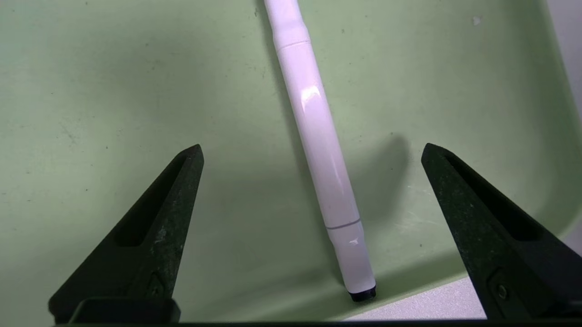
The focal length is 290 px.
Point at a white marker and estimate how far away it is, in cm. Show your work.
Location: (318, 136)
Endpoints: (304, 153), (339, 143)
Size in the image = √((339 − 304)² + (153 − 143)²) = 36 px
Actual size ≈ 1.6 cm
Depth = focal length × actual size ÷ size in the image = 290 × 1.6 ÷ 36 = 12.9 cm
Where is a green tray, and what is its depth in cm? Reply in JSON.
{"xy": [113, 91], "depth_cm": 14.2}
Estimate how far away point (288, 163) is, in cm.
14.4
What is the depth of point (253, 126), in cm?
14.3
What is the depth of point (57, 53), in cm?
14.2
